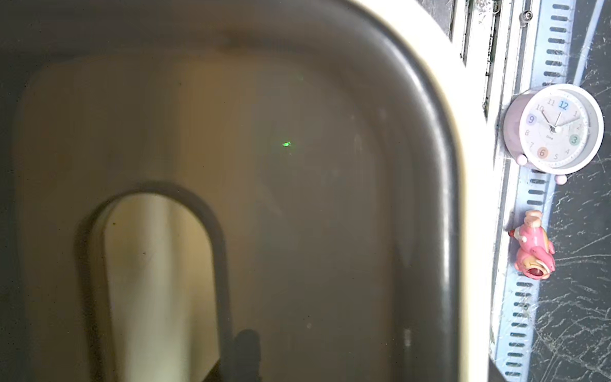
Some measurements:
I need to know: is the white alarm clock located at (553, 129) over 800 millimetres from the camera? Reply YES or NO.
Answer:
NO
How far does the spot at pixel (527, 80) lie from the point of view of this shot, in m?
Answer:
about 0.332 metres
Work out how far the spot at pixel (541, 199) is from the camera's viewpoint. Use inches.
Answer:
about 13.8 inches
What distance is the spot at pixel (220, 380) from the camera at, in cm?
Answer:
about 7.9 centimetres
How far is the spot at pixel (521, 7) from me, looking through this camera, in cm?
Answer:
about 32.1 centimetres
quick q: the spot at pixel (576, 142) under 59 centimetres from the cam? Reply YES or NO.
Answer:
YES
